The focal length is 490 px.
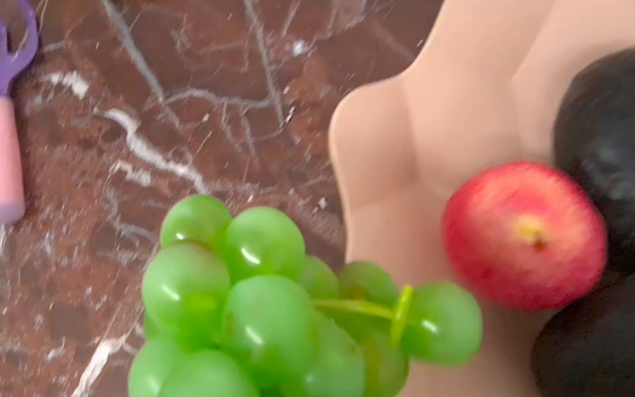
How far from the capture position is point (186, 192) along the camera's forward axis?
31.2 cm

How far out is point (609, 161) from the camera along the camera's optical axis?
0.721 feet

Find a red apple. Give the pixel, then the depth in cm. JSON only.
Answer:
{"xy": [524, 232], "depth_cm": 20.7}

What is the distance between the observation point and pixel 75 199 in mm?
324

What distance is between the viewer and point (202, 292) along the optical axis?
0.102 m

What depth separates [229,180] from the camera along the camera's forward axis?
309 millimetres

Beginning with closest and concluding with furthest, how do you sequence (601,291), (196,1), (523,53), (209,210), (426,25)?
(209,210) < (601,291) < (523,53) < (426,25) < (196,1)

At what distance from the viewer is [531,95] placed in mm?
273

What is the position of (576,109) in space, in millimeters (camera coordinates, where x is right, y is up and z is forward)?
(109, 38, 238)

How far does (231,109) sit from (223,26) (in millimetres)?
71

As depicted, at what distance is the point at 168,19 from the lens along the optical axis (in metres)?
0.370

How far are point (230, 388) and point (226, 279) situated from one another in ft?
0.087

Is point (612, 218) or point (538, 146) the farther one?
point (538, 146)

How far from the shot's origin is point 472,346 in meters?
0.123

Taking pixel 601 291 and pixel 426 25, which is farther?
pixel 426 25

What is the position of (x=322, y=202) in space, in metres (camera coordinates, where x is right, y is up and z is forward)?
(0.000, -0.002, 0.295)

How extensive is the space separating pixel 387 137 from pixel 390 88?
0.075ft

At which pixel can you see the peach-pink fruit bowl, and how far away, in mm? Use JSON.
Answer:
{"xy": [411, 105], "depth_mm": 255}

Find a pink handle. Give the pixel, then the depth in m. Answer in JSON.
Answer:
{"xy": [4, 160], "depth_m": 0.323}

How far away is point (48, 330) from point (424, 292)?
26.3 cm
